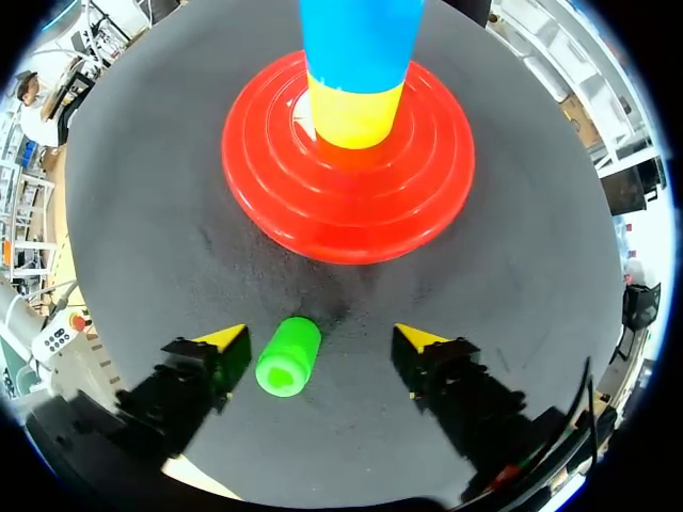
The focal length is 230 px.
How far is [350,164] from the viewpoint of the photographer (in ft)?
0.376

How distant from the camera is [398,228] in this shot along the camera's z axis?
0.368 ft

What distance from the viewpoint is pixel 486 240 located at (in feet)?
0.430

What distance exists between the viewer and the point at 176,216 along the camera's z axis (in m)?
0.143

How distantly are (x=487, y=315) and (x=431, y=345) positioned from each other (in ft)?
0.294

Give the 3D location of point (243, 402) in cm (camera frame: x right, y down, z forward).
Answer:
(-6.4, 11.7, 13.4)

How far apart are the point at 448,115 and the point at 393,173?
64mm

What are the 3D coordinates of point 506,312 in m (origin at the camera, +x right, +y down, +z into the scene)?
(0.135, 0.048, 0.127)

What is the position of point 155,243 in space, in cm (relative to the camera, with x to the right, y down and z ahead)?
(-14.0, -0.4, 14.3)

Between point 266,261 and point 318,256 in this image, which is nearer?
point 318,256

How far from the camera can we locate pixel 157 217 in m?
0.144

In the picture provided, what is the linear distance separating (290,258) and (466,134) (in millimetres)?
140

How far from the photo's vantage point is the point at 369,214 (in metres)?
0.113

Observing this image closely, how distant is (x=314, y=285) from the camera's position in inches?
5.33

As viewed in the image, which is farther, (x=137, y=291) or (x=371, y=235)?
(x=137, y=291)

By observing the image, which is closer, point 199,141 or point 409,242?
point 409,242

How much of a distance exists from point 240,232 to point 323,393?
122 mm

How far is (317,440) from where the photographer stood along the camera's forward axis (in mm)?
129

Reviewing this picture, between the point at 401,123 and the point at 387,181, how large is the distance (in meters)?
0.041

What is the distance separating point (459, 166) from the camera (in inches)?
4.41

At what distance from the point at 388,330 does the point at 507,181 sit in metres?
0.148
